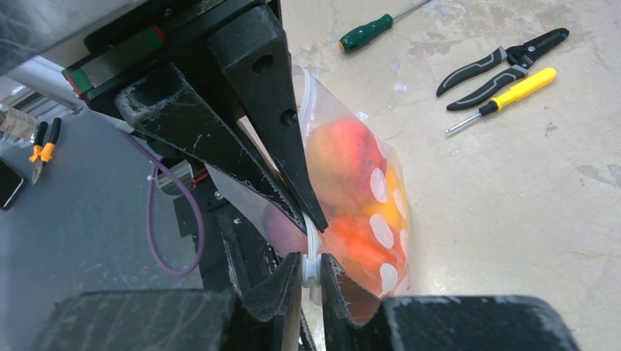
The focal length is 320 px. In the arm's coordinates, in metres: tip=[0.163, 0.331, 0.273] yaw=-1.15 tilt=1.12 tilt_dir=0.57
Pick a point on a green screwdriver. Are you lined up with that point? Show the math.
Green screwdriver: pixel (363, 34)
Spot straight below the gripper: (375, 283)
Offset right in the picture ≈ 0.014 m (measured parallel to the ground, though from here the point appears left of the landing spot)
Offset up in the picture ≈ 0.356 m
Picture right, in the arm's axes = (cos(yaw), sin(yaw)) = (cos(-1.15), sin(-1.15)) = (0.408, -0.913)
Picture up, in the arm's axes = (-sin(yaw), cos(yaw)) = (0.913, 0.408)
Move = offset right · picture right + offset up · picture up = 0.014 · (0.408, -0.913) + 0.356 · (0.913, 0.408) = (0.331, 0.132) m
Target = tip + move = (0.163, 0.331) + (0.331, 0.132) = (0.494, 0.463) m
Distance to move = √(0.331² + 0.132²) = 0.356 m
Lined up (within 0.02 m)? 0.356 ≥ 0.02, so no
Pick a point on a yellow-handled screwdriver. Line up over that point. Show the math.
Yellow-handled screwdriver: pixel (542, 78)
Spot straight below the gripper: (375, 283)
Offset right in the picture ≈ 0.224 m
Offset up in the picture ≈ 0.232 m
Picture right, in the arm's axes = (cos(yaw), sin(yaw)) = (cos(-1.15), sin(-1.15)) = (0.408, -0.913)
Picture up, in the arm's axes = (-sin(yaw), cos(yaw)) = (0.913, 0.408)
Move = offset right · picture right + offset up · picture up = 0.224 · (0.408, -0.913) + 0.232 · (0.913, 0.408) = (0.303, -0.110) m
Target = tip + move = (0.163, 0.331) + (0.303, -0.110) = (0.466, 0.221) m
Distance to move = √(0.303² + (-0.110)²) = 0.322 m
Lined up already (within 0.02 m)? 0.322 ≥ 0.02, so no
